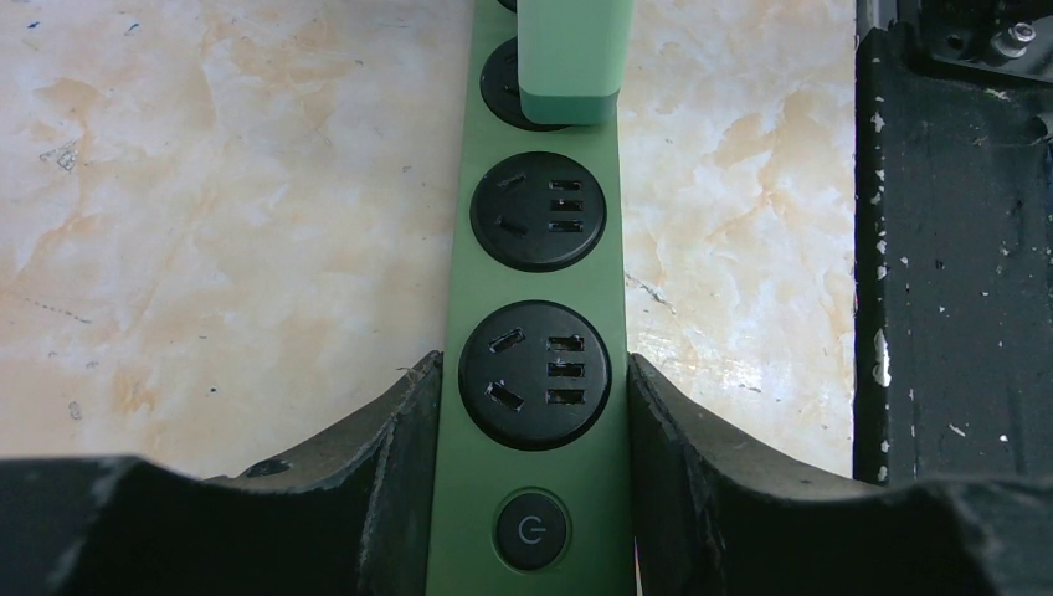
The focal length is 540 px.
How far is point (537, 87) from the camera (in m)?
0.139
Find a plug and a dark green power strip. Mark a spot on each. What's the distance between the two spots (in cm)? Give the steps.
Plug: pixel (535, 365), depth ≈ 12.8 cm
Dark green power strip: pixel (554, 546), depth ≈ 11.3 cm
Difference in the image plane ≈ 3.7 cm
Depth difference = 12.8 − 11.3 = 1.5 cm
Straight-line distance = √(difference in the image plane² + depth difference²) = √(3.7² + 1.5²) = 4.0 cm
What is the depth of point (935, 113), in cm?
20.5
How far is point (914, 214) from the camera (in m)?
0.187
